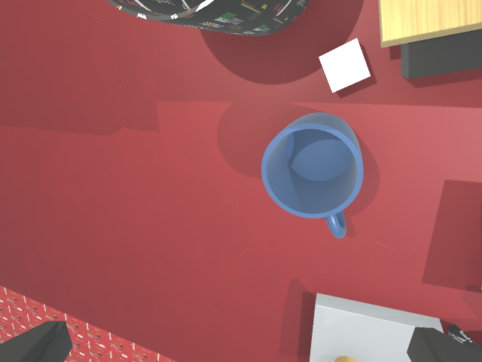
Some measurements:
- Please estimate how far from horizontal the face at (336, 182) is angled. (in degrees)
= 86
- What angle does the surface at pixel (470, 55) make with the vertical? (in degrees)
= 90
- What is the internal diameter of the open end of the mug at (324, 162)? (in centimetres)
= 7.5
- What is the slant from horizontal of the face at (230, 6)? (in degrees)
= 90
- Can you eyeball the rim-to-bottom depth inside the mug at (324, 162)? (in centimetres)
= 7.3
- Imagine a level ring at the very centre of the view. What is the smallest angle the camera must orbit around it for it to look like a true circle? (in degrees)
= 28
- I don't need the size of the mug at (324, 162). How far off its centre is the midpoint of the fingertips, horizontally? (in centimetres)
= 0.8
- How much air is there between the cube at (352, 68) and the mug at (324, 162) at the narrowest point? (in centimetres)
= 2.1
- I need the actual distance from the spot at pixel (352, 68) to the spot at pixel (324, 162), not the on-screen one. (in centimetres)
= 10.0
